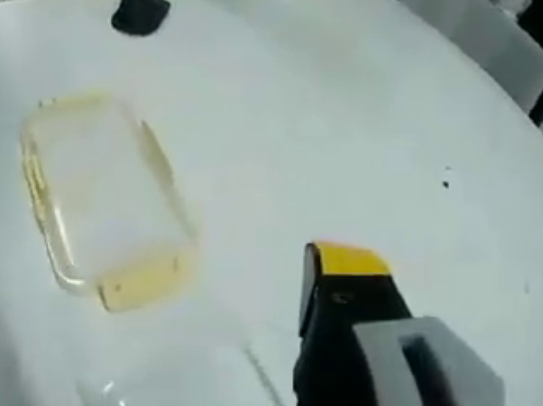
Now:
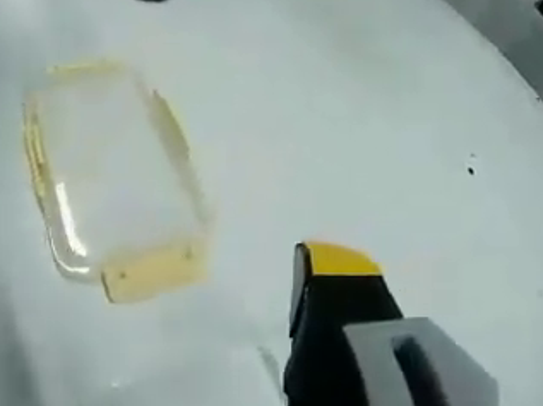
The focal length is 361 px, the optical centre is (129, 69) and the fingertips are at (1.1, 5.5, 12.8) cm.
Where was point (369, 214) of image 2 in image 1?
[351, 226]
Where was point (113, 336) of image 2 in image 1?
[110, 342]
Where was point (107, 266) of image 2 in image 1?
[103, 279]
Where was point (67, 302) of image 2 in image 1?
[67, 313]
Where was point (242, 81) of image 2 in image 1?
[224, 109]
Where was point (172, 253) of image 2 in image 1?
[161, 266]
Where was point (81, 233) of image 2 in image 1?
[78, 251]
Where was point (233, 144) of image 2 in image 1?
[217, 168]
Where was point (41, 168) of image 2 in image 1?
[41, 193]
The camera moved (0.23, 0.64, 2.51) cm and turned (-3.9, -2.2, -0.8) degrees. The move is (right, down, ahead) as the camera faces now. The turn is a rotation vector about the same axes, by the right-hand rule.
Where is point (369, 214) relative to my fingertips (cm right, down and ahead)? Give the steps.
In image 1: (351, 226)
Lens distortion: too large to triangulate
Depth by eye ~ 22.8 cm
Right of the camera ~ 19.4 cm
Down from the camera ~ 11.8 cm
From the fingertips = (right, down, depth) - fingertips = (19.4, 11.8, 22.8) - (1.1, 5.5, 12.8) = (18.3, 6.3, 10.0) cm
Would the fingertips close on that exact spot? no
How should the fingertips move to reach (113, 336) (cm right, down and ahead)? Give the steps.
In image 1: (110, 342)
Lens distortion: too large to triangulate
Depth by eye ~ 16.2 cm
Right of the camera ~ -0.9 cm
Down from the camera ~ 15.0 cm
From the fingertips = (right, down, depth) - fingertips = (-0.9, 15.0, 16.2) - (1.1, 5.5, 12.8) = (-2.0, 9.5, 3.4) cm
Would the fingertips close on that exact spot? no
